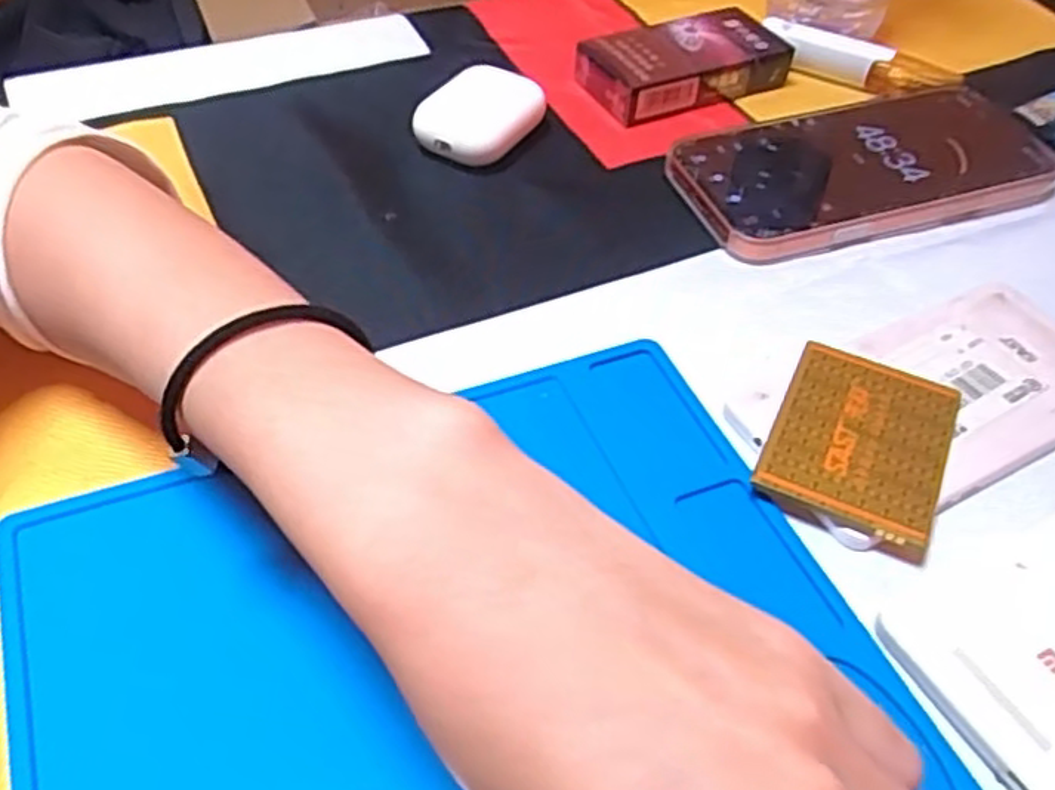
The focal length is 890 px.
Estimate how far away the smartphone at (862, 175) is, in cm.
40.5
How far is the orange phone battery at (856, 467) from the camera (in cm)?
30.1
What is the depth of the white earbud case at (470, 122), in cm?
41.4
